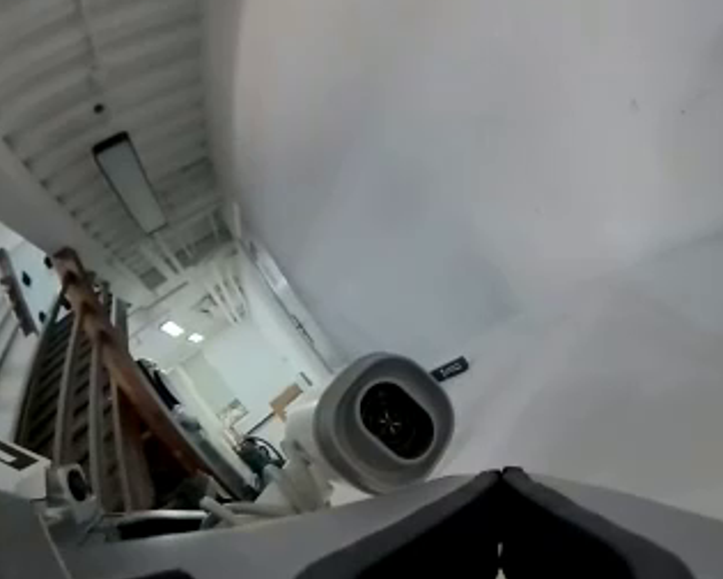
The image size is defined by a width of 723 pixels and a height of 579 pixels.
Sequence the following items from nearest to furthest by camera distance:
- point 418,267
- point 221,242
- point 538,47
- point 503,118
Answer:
point 538,47, point 503,118, point 418,267, point 221,242

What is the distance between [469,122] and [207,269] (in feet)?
13.725

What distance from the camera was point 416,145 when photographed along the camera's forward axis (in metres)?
0.735

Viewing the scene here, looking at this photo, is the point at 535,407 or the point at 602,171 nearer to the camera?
the point at 535,407

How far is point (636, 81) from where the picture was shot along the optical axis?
0.971ft

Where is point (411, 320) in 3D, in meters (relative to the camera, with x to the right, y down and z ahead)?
(0.177, 0.112, 1.265)

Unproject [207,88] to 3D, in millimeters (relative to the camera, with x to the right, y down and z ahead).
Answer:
(-983, -1154, 2020)

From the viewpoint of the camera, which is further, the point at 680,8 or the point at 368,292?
the point at 368,292

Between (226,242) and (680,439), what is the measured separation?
14.393ft

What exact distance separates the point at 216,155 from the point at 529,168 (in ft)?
8.607

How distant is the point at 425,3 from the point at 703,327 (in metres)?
0.652

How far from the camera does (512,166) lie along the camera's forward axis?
540 millimetres

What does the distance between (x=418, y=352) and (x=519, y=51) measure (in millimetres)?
1147

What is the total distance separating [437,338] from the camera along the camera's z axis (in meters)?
1.179

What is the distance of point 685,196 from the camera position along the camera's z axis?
1.000ft

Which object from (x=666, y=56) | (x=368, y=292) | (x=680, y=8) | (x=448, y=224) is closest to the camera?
(x=680, y=8)

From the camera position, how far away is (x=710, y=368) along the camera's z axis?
16.2 centimetres

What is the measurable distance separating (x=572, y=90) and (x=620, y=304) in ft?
1.009

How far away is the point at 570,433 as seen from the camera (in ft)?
0.757

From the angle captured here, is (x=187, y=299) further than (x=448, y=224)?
Yes

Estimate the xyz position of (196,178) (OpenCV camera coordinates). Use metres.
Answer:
(-1.421, -0.904, 2.998)

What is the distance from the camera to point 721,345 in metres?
0.166

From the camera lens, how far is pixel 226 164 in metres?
2.494
